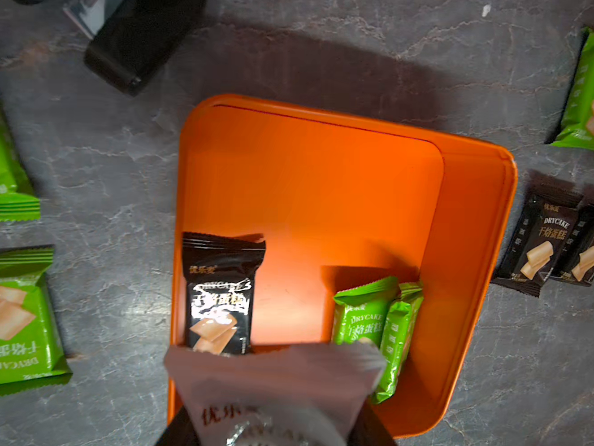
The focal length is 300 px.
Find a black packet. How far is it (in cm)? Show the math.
Pixel: (548, 217)
Opposite edges: (515, 229), (561, 249)
Span in pixels = sqrt((561 - 515)^2 + (249 - 229)^2) = 50 px
Physical span ≈ 4.4 cm
Distance from the camera = focal length * physical span / span in pixels = 300 * 4.4 / 50 = 26.4 cm
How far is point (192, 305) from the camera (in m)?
0.190
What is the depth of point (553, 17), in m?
0.216
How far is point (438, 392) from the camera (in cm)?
21.6
